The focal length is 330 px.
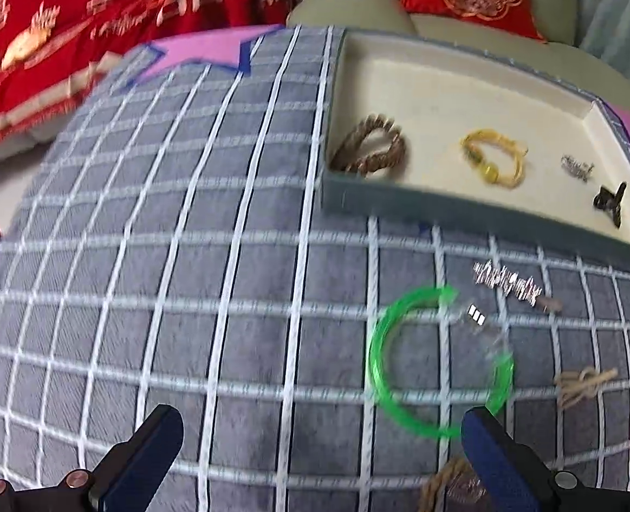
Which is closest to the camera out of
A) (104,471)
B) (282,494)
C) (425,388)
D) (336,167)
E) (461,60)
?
(104,471)

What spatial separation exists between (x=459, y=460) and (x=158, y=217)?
0.22 meters

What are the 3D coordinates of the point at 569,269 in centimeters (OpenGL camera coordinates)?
(17.3, -0.1, -18.1)

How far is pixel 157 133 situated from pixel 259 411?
22.7 cm

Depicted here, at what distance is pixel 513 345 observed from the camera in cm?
15.7

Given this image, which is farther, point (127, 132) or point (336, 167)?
point (127, 132)

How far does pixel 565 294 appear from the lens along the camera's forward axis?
6.75 inches

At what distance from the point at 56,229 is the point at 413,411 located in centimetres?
27.0

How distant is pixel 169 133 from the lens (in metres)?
0.24

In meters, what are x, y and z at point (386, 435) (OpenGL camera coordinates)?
(0.034, -0.083, -0.137)

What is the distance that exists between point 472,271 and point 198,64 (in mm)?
325

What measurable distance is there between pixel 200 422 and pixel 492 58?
0.38m

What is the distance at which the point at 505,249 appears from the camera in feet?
0.61

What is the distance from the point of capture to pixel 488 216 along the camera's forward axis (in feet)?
0.56

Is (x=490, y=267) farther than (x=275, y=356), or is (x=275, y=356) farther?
(x=490, y=267)

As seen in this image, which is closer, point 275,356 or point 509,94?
point 275,356

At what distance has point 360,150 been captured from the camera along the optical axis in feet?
0.71

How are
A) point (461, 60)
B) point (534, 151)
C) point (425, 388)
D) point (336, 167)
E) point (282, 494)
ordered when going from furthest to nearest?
point (461, 60), point (534, 151), point (336, 167), point (425, 388), point (282, 494)

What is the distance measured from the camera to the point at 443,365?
0.15 m

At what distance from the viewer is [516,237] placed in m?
0.18

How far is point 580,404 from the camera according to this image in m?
0.14

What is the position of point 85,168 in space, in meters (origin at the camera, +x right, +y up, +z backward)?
(-0.192, 0.083, -0.229)

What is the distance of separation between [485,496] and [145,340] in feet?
0.65
